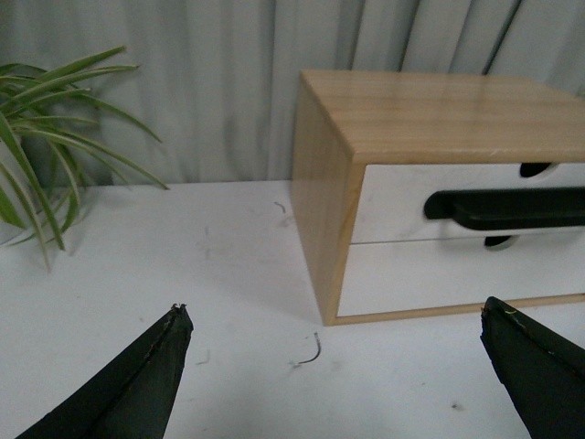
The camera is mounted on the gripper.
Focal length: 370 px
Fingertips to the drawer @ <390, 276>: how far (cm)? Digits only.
27.9

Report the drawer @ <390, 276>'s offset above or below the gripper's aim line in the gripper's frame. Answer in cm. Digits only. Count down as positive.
15.8

